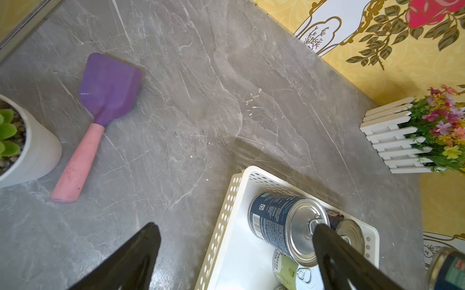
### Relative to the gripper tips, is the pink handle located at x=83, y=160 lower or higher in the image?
Higher

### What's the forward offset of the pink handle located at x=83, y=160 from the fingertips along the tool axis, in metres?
Roughly 0.120 metres

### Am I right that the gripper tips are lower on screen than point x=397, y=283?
No

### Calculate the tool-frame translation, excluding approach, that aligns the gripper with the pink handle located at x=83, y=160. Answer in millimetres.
Left by 200 millimetres; down by 32 millimetres

